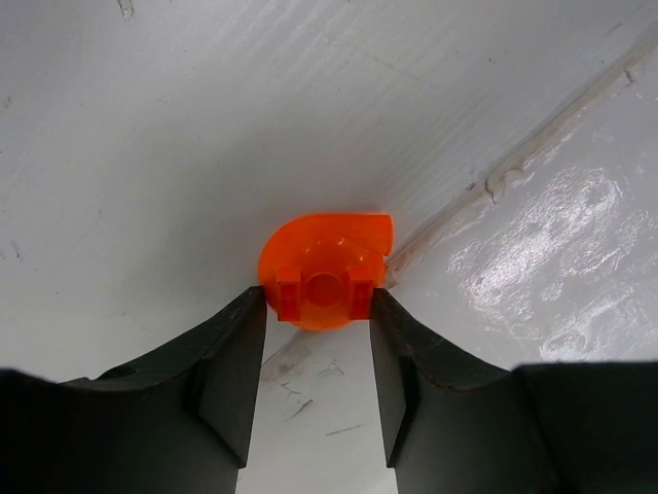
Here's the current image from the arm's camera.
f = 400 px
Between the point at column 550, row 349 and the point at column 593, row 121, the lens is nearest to the point at column 593, row 121.
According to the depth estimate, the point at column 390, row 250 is 6in from the camera.
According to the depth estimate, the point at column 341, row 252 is 5in from the camera.
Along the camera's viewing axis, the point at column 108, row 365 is 6in out.
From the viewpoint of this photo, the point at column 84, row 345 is 6in away.
